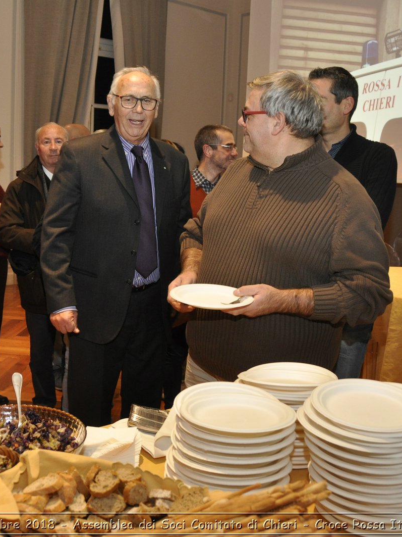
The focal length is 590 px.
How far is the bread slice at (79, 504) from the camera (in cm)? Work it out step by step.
Opposite edges: (77, 492), (77, 514)
Physical size ≈ 3.6 cm
Apparent size = 514 - 492 = 22 px
Distance from the camera = focal length * physical size / apparent size = 590 * 3.6 / 22 = 96.5 cm
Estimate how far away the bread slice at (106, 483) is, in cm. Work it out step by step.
Opposite edges: (88, 484), (119, 484)
Physical size ≈ 5.3 cm
Apparent size = 119 - 88 = 31 px
Distance from the camera = focal length * physical size / apparent size = 590 * 5.3 / 31 = 100.9 cm
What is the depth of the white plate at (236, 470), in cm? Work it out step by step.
Opposite edges: (167, 457), (290, 466)
Physical size ≈ 22.7 cm
Apparent size = sqrt((290 - 167)^2 + (466 - 457)^2) = 123 px
Distance from the camera = focal length * physical size / apparent size = 590 * 22.7 / 123 = 108.9 cm
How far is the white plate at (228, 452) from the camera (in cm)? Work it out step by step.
Opposite edges: (170, 447), (293, 448)
Physical size ≈ 22.6 cm
Apparent size = sqrt((293 - 170)^2 + (448 - 447)^2) = 123 px
Distance from the camera = focal length * physical size / apparent size = 590 * 22.6 / 123 = 108.4 cm
